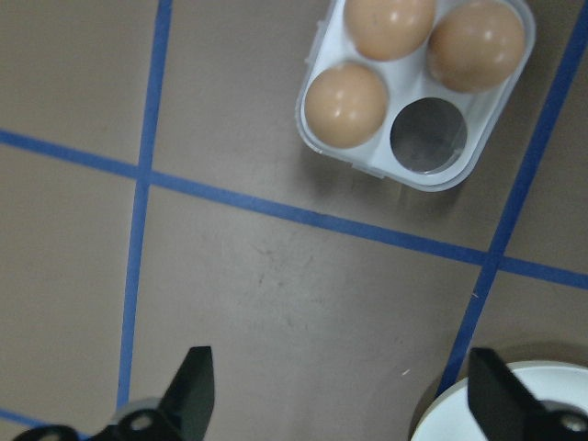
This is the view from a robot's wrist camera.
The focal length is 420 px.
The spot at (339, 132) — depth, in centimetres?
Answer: 21.1 cm, roughly.
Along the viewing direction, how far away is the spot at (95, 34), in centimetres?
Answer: I'd say 27.3 cm.
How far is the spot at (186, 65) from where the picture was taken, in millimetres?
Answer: 270 mm.
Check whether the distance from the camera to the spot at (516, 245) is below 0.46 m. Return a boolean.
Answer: True
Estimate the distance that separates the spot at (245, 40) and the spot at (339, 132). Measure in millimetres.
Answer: The distance is about 99 mm.
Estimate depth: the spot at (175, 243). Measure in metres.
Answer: I'd say 0.304 m.
